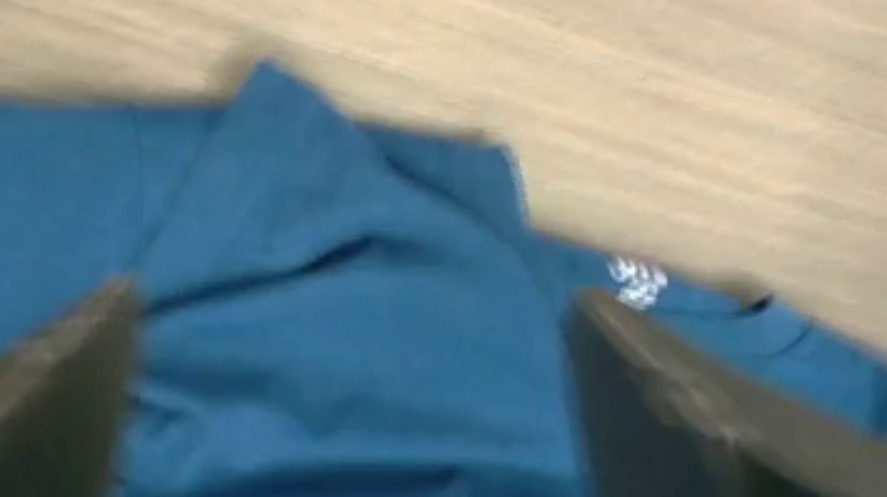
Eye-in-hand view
To get the shirt @ <333, 430> over to the small white label @ <643, 280>, would it have to go right or left in the image?
Answer: Right
Judging by the image, which way, down or up, should the shirt @ <333, 430> go to reach the small white label @ <643, 280>?
Answer: Up
